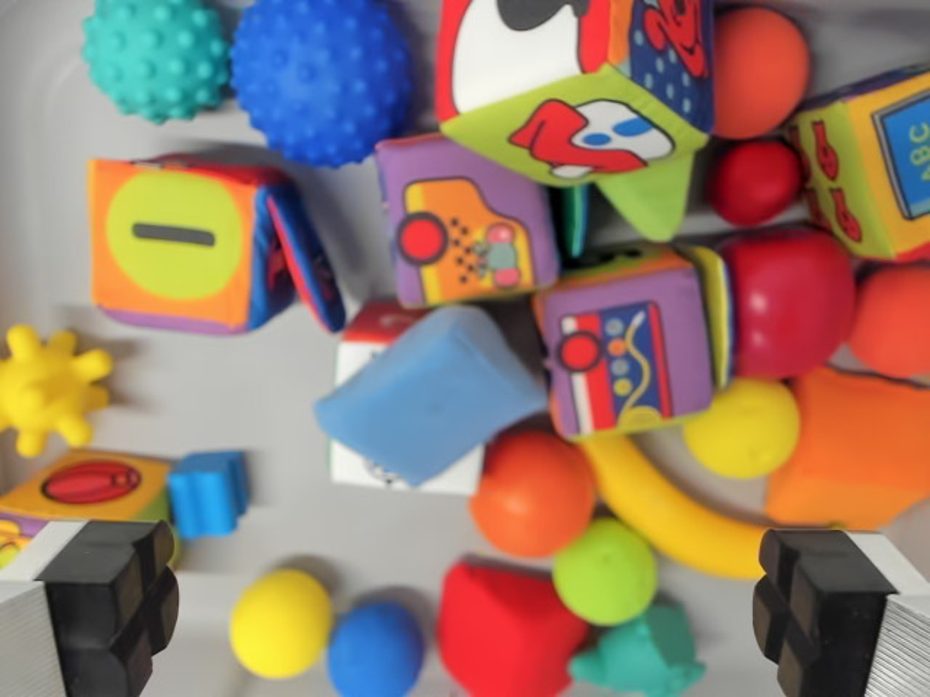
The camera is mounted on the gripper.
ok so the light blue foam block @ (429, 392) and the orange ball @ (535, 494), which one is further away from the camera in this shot The orange ball
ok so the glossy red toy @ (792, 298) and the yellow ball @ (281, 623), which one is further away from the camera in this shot The yellow ball
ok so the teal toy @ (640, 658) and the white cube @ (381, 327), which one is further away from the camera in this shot The teal toy
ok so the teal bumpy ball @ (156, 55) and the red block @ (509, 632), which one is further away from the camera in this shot The red block
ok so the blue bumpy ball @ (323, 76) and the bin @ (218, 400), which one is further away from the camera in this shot The bin
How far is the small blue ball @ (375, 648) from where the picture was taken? About 44.2 cm
